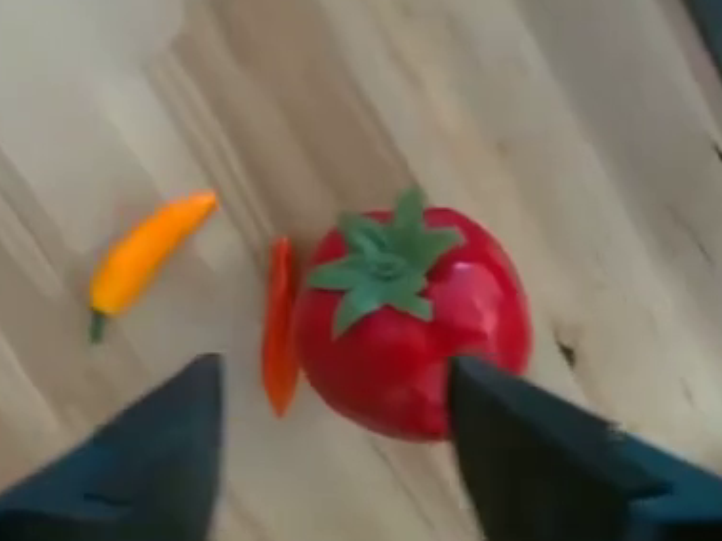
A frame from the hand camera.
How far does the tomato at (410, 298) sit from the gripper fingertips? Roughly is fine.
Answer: 0.05 metres
